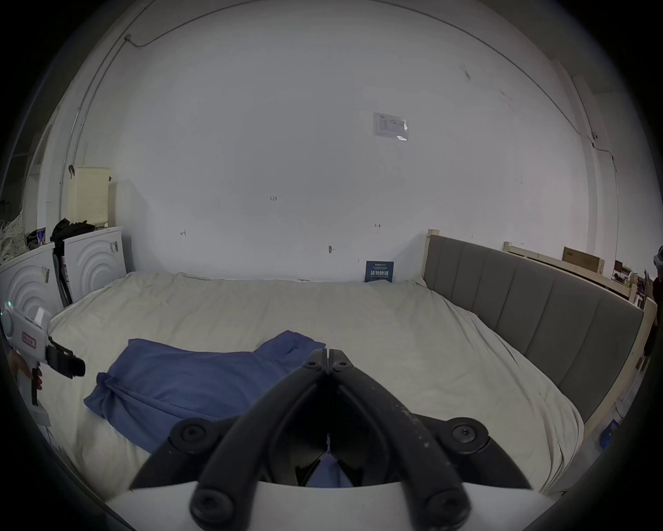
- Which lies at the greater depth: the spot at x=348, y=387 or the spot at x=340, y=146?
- The spot at x=340, y=146
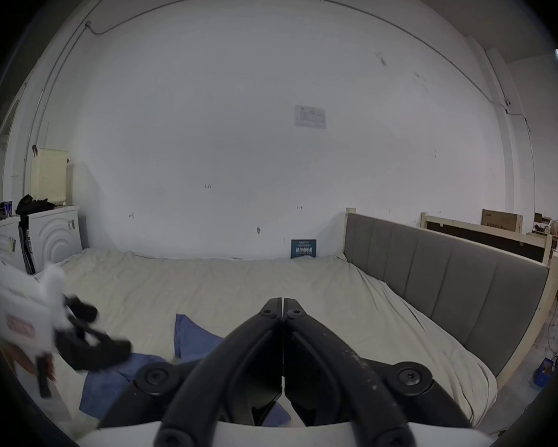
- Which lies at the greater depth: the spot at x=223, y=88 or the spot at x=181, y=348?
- The spot at x=223, y=88
